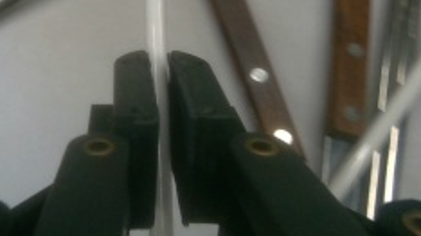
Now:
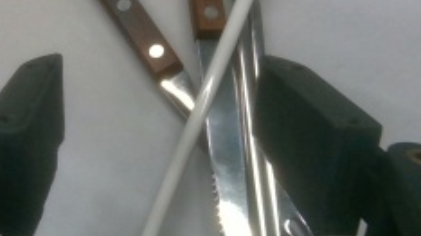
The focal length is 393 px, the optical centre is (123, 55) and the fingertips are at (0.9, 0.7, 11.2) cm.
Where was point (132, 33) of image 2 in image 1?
[260, 107]
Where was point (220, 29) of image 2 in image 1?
[357, 134]
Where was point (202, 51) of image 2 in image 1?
[332, 152]
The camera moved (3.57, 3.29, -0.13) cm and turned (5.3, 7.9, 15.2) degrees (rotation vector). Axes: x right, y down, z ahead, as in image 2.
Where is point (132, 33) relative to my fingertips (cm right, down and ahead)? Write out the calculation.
Same point in image 1: (260, 107)
Lens distortion: small
Without the rotation = (260, 107) rotated by (-5.3, -7.9, -15.2) degrees = (217, 111)
Disparity in x = 217 - 132 = 85 px
Pixels from centre = 217 - 123 = 94 px
Depth = (focal length * move right - pixels from centre * move ahead) / disparity = (393 * 3.57 - 94 * (-0.13)) / 85 = (1403.01 - (-12.22)) / 85 = 1415.23 / 85 = 16.6 cm
Right of the camera = (x - centre x) * depth / focal length = (132 - 123) * 16.6 / 393 = 0.4 cm
Down from the camera = (y - centre y) * depth / focal length = (33 - 55) * 16.6 / 393 = -0.9 cm
From the fingertips = (right, down, depth) - fingertips = (0.4, -0.9, 16.6) - (0.9, 0.7, 11.2) = (-0.5, -1.6, 5.4) cm
Between the fingers? no
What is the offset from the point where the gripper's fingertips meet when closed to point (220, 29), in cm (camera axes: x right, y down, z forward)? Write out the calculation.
Same point in image 1: (357, 134)
Lens distortion: small
Without the rotation = (357, 134) rotated by (-5.3, -7.9, -15.2) degrees = (308, 111)
Disparity in x = 308 - 220 = 88 px
Pixels from centre = 308 - 123 = 185 px
Depth = (focal length * move right - pixels from centre * move ahead) / disparity = (393 * 3.57 - 185 * (-0.13)) / 88 = (1403.01 - (-24.05)) / 88 = 1427.06 / 88 = 16.2 cm
Right of the camera = (x - centre x) * depth / focal length = (220 - 123) * 16.2 / 393 = 4.0 cm
Down from the camera = (y - centre y) * depth / focal length = (29 - 55) * 16.2 / 393 = -1.1 cm
From the fingertips = (right, down, depth) - fingertips = (4.0, -1.1, 16.2) - (0.9, 0.7, 11.2) = (3.1, -1.8, 5.0) cm
Between the fingers? no
